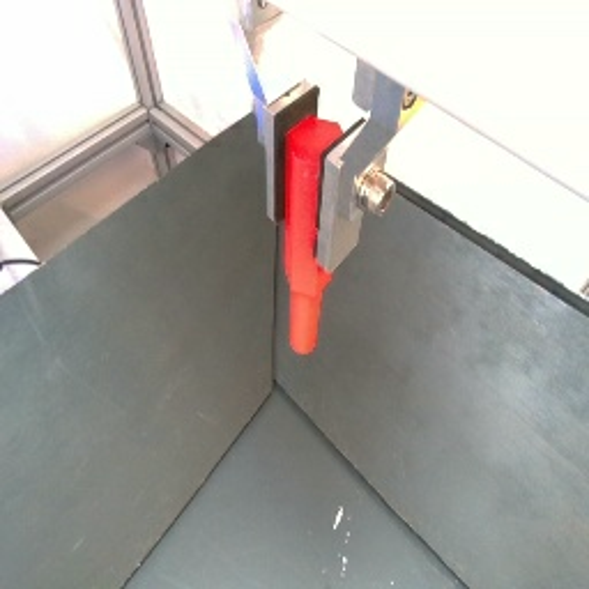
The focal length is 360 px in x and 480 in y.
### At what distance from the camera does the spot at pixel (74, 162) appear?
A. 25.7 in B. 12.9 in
A.

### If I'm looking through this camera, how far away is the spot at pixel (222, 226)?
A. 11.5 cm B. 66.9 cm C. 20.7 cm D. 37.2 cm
D.

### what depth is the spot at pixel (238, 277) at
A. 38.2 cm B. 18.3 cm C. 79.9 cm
A.

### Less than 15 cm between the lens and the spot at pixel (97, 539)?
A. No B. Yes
A.

